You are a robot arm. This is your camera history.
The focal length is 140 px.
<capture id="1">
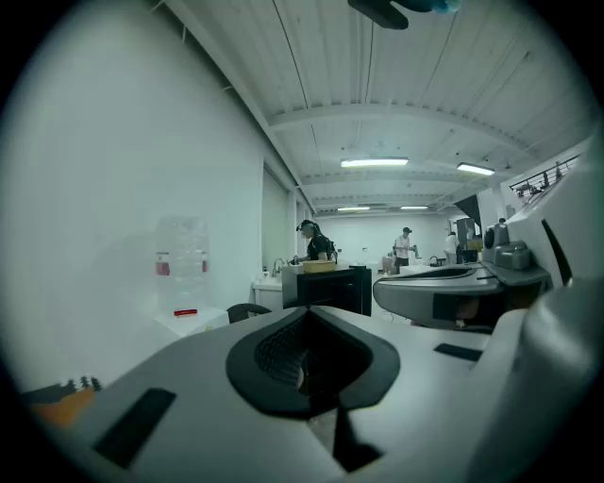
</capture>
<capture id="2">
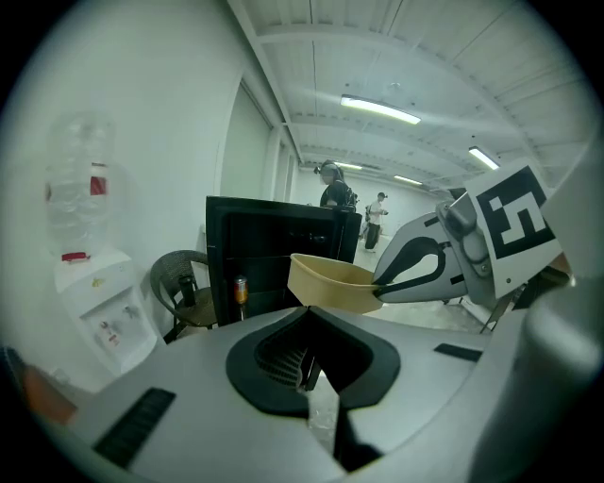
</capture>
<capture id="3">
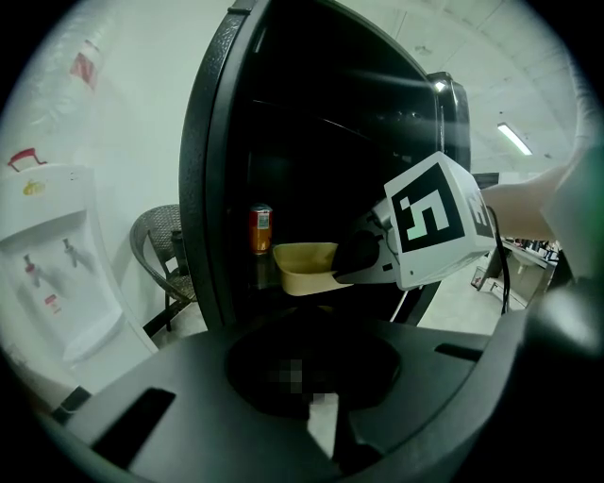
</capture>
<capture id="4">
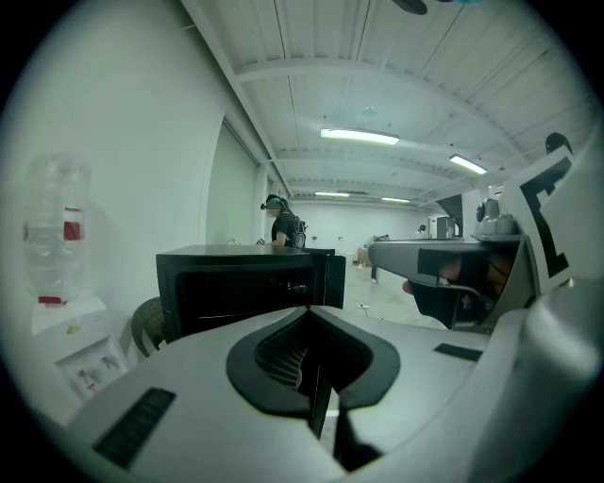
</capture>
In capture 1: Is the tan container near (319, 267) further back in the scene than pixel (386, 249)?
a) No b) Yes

a)

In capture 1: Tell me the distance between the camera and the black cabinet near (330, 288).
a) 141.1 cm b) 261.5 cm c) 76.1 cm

c)

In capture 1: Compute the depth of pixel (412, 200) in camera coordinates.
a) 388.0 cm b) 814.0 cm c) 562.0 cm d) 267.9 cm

a)

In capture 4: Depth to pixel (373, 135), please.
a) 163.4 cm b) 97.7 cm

a)

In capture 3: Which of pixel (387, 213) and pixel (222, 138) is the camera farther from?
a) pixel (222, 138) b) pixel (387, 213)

b)

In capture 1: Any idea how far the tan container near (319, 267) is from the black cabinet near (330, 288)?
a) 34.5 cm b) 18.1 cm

b)

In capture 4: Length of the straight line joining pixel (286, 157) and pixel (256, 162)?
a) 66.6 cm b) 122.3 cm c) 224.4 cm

a)

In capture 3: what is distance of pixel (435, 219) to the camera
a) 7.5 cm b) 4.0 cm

a)

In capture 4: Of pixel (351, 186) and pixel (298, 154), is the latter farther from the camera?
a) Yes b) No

b)

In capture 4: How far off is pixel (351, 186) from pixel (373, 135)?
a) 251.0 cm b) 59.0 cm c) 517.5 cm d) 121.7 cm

a)

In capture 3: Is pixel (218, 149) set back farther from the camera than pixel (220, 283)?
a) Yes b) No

b)

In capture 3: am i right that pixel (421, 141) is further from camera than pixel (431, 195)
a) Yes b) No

a)

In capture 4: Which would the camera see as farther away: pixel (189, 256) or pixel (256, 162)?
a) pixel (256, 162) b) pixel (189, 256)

a)

